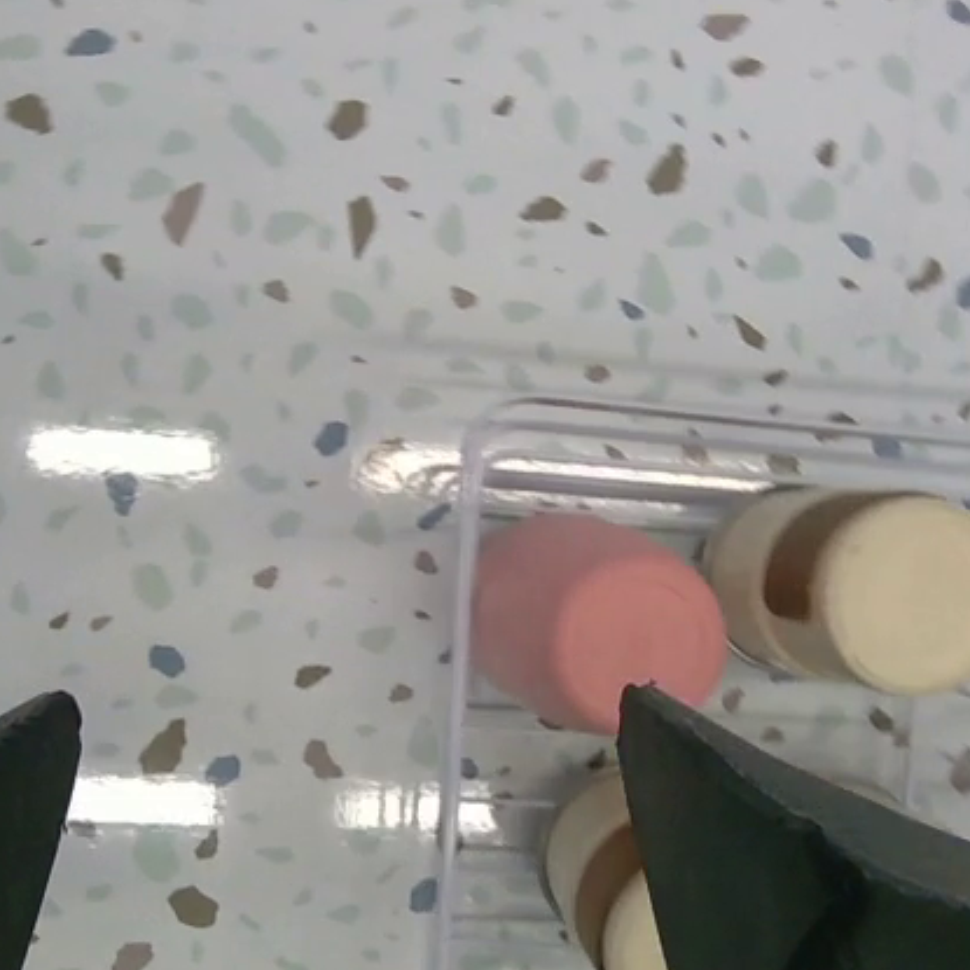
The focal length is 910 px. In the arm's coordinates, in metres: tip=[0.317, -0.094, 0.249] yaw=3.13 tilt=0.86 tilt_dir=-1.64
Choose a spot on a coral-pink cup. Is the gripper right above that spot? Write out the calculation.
Coral-pink cup: pixel (590, 606)
Where the gripper would land: (332, 624)
Offset right in the image ≈ 0.070 m
Offset up in the image ≈ 0.012 m
Image right, in the arm's axes = (cos(yaw), sin(yaw)) = (cos(3.13), sin(3.13)) = (-1.000, 0.012)
Image up, in the arm's axes = (-sin(yaw), cos(yaw)) = (-0.012, -1.000)
Move = offset right · image right + offset up · image up = 0.070 · (-1.000, 0.012) + 0.012 · (-0.012, -1.000) = (-0.070, -0.011) m
New position = tip + move = (0.317, -0.094) + (-0.070, -0.011) = (0.247, -0.105) m
Length of the move = √((-0.070)² + (-0.011)²) = 0.071 m
Lined up (within 0.02 m)? 0.071 ≥ 0.02, so no
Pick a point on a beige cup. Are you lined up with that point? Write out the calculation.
Beige cup: pixel (882, 592)
Where the gripper would land: (332, 624)
Offset right in the image ≈ 0.170 m
Offset up in the image ≈ 0.016 m
Image right, in the arm's axes = (cos(yaw), sin(yaw)) = (cos(3.13), sin(3.13)) = (-1.000, 0.012)
Image up, in the arm's axes = (-sin(yaw), cos(yaw)) = (-0.012, -1.000)
Move = offset right · image right + offset up · image up = 0.170 · (-1.000, 0.012) + 0.016 · (-0.012, -1.000) = (-0.170, -0.014) m
New position = tip + move = (0.317, -0.094) + (-0.170, -0.014) = (0.147, -0.108) m
Length of the move = √((-0.170)² + (-0.014)²) = 0.171 m
Lined up (within 0.02 m)? 0.171 ≥ 0.02, so no
